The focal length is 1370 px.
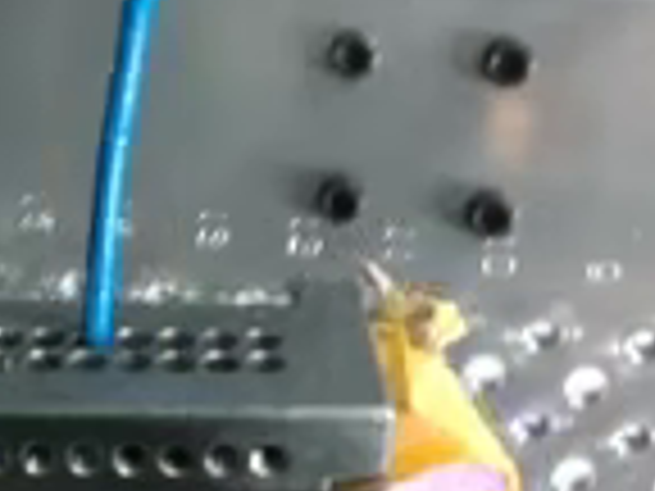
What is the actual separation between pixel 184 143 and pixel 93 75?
2.4 centimetres

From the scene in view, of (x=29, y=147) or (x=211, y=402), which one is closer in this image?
(x=211, y=402)

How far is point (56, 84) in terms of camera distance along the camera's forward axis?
0.957 ft

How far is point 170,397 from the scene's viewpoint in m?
0.112

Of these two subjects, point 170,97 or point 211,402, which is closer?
point 211,402

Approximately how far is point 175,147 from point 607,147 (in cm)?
8.7

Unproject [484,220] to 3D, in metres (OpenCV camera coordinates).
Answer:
(0.031, -0.005, 0.284)

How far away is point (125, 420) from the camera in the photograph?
0.109 meters

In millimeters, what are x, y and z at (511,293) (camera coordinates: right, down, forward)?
(37, 10, 288)

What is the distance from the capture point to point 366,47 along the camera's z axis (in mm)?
280

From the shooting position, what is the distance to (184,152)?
0.291 m

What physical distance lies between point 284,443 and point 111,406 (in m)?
0.015

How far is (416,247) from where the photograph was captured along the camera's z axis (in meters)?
0.289

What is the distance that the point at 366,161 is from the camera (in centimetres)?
28.6

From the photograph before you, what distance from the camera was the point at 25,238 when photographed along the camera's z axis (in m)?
0.300

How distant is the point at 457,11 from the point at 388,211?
42 mm

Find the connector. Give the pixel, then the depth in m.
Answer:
[125,379], 0.113 m
